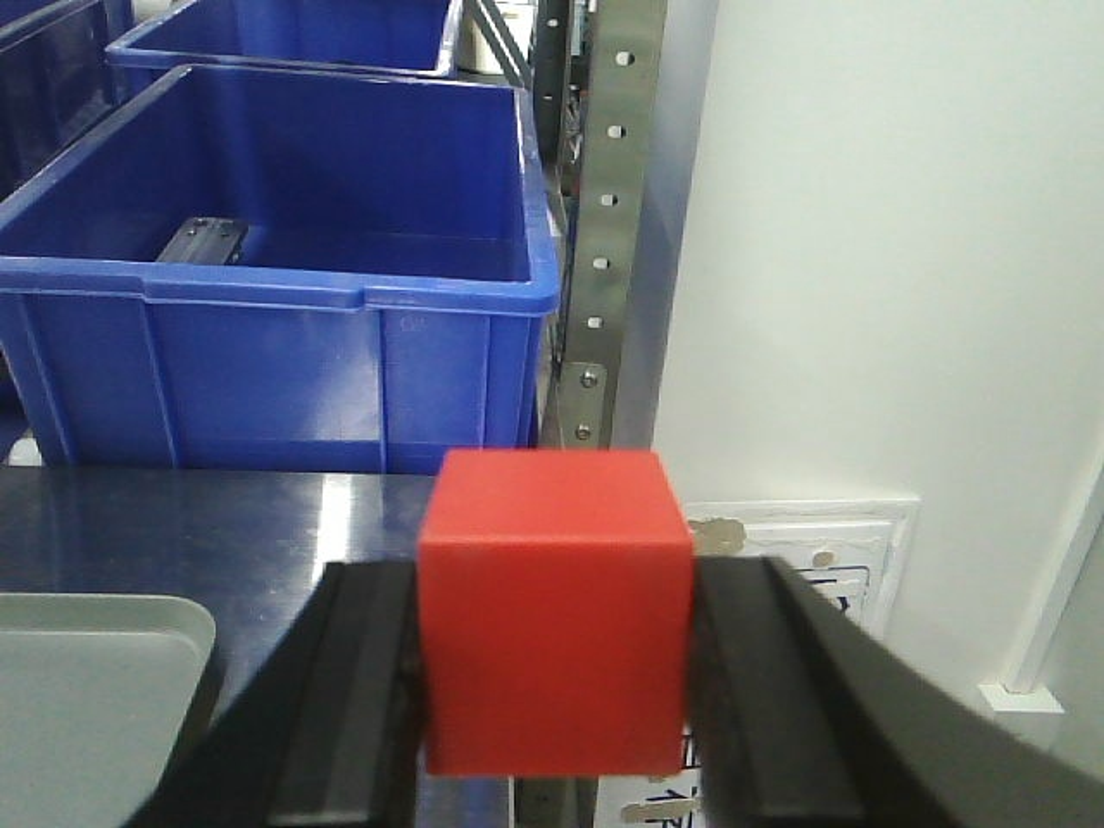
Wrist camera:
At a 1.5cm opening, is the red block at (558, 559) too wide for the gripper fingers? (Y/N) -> Y
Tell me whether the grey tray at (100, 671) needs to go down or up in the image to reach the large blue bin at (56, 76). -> up
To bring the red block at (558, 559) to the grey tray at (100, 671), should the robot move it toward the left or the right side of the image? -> left
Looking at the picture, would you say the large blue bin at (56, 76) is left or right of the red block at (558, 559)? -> left
